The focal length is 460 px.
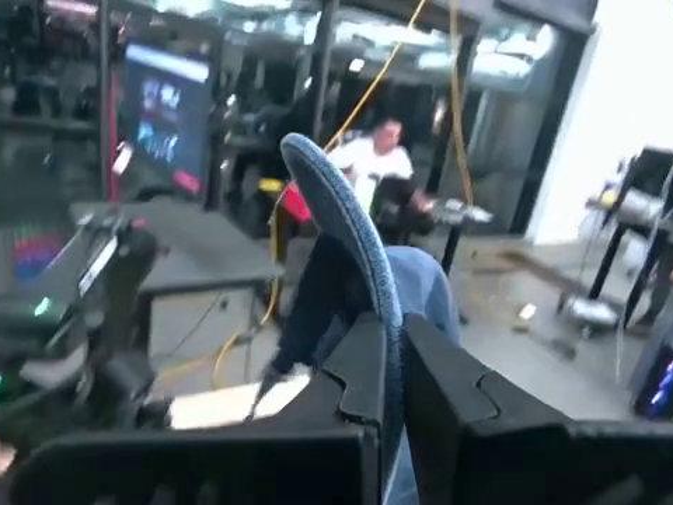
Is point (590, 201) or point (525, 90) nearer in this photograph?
point (590, 201)

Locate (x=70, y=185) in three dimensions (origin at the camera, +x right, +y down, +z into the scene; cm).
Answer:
(-198.3, -49.8, 343.8)

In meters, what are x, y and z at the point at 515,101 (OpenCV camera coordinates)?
(1.953, -1.645, 4.875)

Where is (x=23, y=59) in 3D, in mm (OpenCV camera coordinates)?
(-2114, -1302, 3109)

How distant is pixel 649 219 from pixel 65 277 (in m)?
3.680

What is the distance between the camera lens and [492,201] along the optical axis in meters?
5.280

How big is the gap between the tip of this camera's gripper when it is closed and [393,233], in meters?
3.055

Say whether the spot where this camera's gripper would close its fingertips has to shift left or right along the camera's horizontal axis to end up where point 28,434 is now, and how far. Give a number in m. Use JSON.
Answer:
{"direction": "left", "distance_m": 0.253}

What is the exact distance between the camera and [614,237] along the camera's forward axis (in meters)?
3.547

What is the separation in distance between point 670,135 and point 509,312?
3.002 metres

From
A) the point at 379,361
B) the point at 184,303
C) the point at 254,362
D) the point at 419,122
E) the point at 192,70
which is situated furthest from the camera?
the point at 419,122

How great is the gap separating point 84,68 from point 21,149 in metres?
0.729

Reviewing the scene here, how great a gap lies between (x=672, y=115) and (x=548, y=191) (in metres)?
1.446

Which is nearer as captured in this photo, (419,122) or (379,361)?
(379,361)

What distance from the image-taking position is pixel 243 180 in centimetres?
378.7

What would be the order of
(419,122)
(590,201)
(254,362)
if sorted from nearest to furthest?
(254,362), (590,201), (419,122)

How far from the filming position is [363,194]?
2.763 metres

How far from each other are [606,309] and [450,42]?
2.745 m

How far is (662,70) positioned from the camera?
4.627m

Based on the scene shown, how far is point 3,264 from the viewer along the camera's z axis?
3.890 feet

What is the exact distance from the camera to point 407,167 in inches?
128.52

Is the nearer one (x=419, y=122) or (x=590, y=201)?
(x=590, y=201)

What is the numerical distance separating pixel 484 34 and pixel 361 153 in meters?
2.348

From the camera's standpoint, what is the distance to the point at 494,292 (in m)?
4.087

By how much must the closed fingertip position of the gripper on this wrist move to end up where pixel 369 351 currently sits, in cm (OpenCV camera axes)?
(-0.8, -0.1, -2.6)

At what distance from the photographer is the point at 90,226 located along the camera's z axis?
0.564 m

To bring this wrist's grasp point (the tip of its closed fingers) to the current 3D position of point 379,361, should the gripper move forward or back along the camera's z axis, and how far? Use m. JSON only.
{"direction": "back", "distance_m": 0.030}
